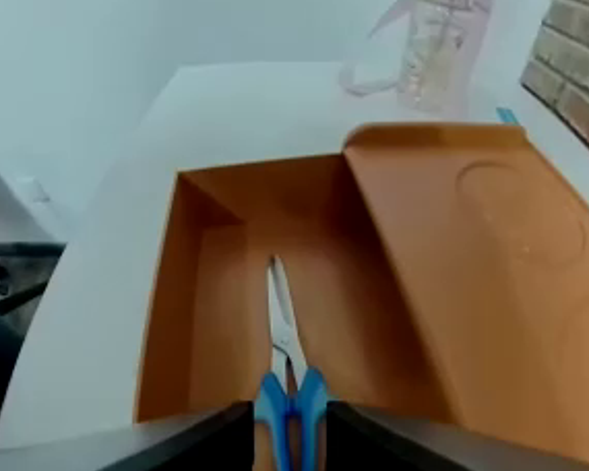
- What's the depth to the scissors at [292, 422]?
- ~14.3 centimeters
- How far away from the viewer does point [267, 116] sit?
- ~34.9 centimeters
- Estimate depth: point [410, 23].
- ~32.2 centimeters
- Point [191, 145] nearer to the lens than point [224, 358]? Write 1 for yes and 0 for no.
- 0
- Which is the more faraway one, point [77, 230] or point [401, 145]?
- Point [77, 230]
- How far back from the lens is point [149, 42]?
- ~48.2 centimeters
